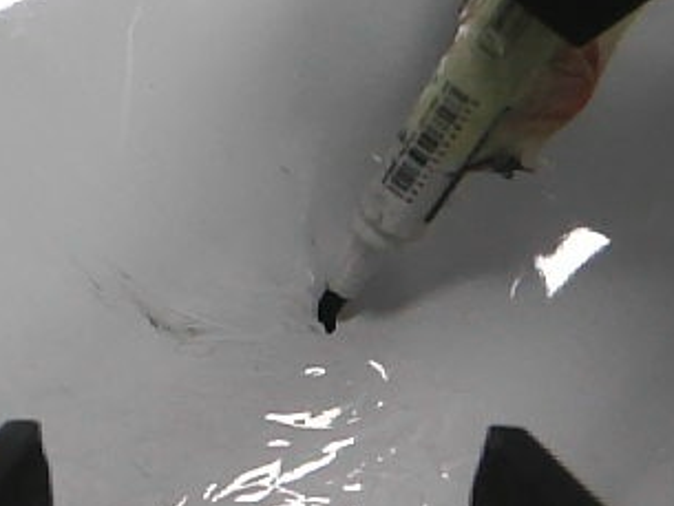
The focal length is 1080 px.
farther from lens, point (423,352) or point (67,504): Point (423,352)
